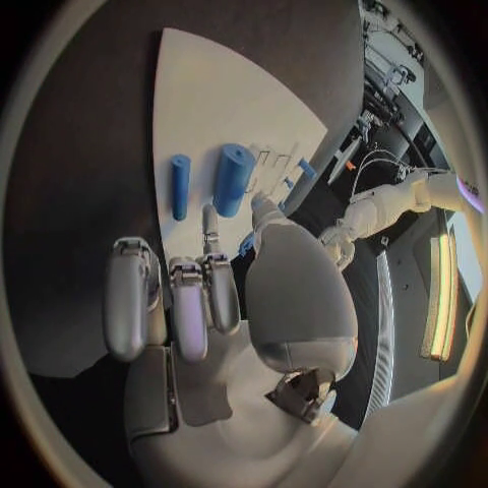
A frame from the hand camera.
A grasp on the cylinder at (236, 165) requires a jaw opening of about 3.0 cm.
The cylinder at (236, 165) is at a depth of 10.9 cm.
